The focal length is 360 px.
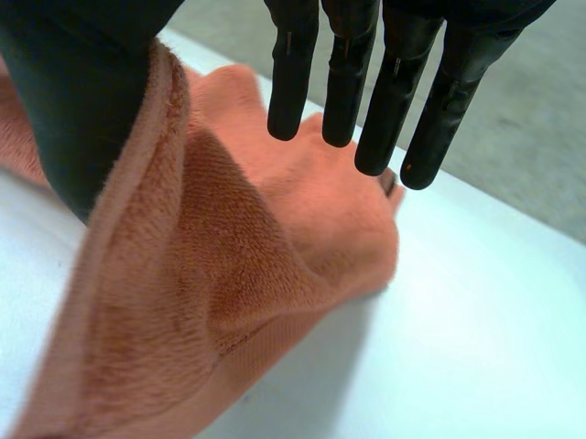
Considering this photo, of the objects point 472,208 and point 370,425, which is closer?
point 370,425

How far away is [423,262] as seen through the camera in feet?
1.27

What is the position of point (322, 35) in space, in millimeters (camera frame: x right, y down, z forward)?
(55, -301, 596)

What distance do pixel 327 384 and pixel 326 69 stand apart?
1.679 feet

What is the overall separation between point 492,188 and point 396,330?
374 mm

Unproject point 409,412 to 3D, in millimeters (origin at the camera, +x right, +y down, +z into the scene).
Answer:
(94, 153, 279)

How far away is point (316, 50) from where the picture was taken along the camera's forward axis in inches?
23.97

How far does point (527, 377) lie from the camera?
33.8 cm

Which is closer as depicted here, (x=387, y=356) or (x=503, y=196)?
(x=387, y=356)

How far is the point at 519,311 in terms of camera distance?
15.42 inches

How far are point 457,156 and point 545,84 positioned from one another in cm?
14.9

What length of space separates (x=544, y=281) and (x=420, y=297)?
20.6 cm

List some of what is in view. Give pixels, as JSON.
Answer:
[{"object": "towel", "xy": [228, 274]}]

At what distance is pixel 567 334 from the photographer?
1.296ft

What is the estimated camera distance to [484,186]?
1.908 ft

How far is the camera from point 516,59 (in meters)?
0.51

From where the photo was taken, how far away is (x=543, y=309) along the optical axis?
16.03 inches

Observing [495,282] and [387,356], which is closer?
[387,356]
